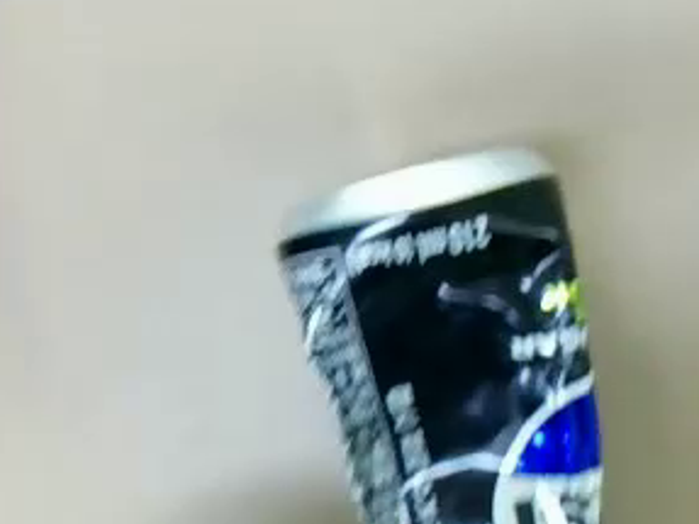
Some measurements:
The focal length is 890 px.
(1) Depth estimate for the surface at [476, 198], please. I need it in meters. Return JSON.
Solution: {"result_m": 0.126}
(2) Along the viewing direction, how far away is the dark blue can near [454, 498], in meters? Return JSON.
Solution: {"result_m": 0.127}
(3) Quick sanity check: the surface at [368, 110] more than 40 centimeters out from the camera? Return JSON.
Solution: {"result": false}
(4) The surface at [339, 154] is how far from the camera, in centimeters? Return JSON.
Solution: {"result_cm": 19.4}
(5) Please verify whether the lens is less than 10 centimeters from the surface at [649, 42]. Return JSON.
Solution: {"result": false}
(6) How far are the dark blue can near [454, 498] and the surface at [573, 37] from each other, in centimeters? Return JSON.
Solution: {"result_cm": 10.4}
